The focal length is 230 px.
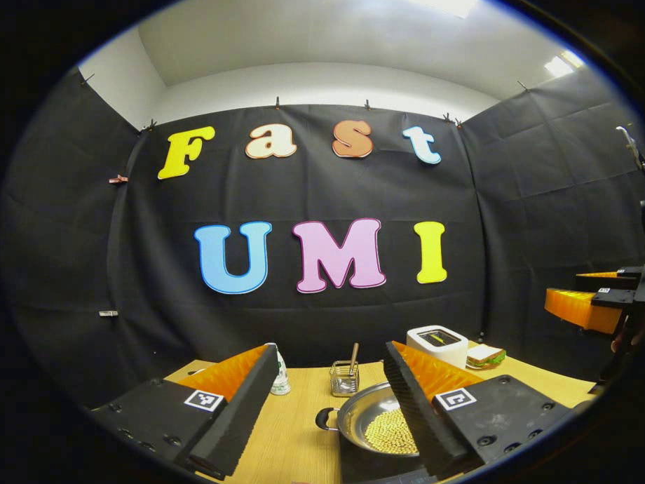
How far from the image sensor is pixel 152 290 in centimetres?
78.0

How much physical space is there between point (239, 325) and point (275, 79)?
1.720 metres

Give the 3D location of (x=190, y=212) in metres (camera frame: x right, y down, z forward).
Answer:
(-0.589, -0.147, 0.870)

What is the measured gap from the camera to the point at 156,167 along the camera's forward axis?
2.891ft

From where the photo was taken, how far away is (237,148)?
3.120ft

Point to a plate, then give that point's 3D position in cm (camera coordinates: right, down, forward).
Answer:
[475,367], at (46.3, 43.6, 46.0)

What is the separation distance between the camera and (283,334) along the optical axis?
0.840 metres

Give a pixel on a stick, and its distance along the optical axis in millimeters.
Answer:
(354, 354), 595 millimeters

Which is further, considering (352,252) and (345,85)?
(345,85)

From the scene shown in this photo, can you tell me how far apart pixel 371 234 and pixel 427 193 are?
1.285 ft

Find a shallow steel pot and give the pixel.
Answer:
[365,414]

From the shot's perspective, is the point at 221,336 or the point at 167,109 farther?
the point at 167,109

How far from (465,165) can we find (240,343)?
158.6cm

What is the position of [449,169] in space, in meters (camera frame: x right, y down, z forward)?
(0.705, -0.462, 1.047)

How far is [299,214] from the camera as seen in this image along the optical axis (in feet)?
3.062

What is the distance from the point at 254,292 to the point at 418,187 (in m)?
0.927

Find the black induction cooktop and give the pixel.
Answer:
(365, 471)

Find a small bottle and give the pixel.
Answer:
(281, 379)

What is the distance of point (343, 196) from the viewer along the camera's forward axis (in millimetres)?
966

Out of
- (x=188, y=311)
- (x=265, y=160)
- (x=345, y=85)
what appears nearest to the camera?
(x=188, y=311)

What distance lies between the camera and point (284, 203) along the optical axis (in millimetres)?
933

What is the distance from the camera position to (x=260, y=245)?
0.888 meters
